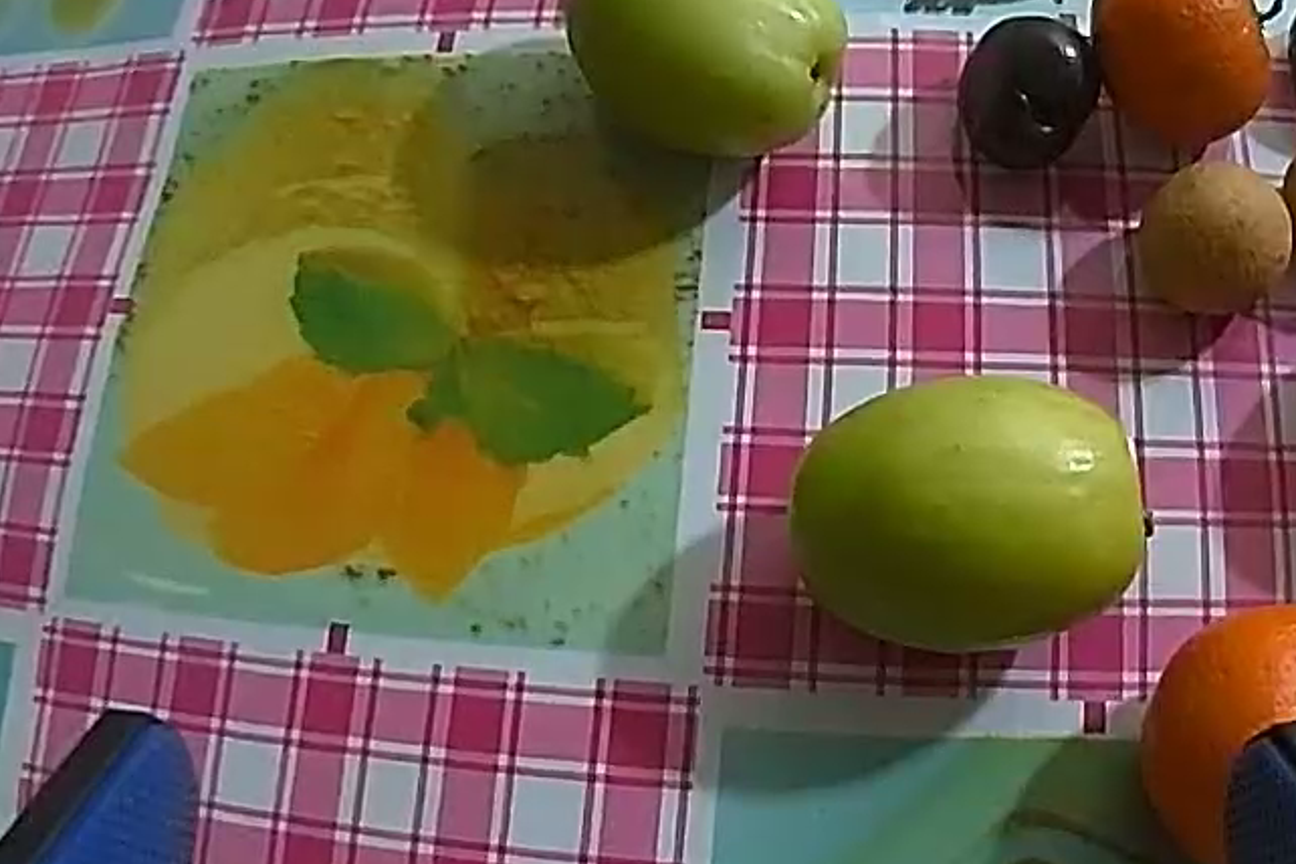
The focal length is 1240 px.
Operator: Turn the picture a quarter turn clockwise: would the fruit at [963, 507] be below or above the orange at [1278, 663]? Answer in JSON.
Robot: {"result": "above"}
Operator: Suppose the camera were aimed squarely at the fruit at [963, 507]. Which way, left or right, should it pan to center the orange at [1278, 663]? Answer in JSON.
Robot: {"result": "right"}
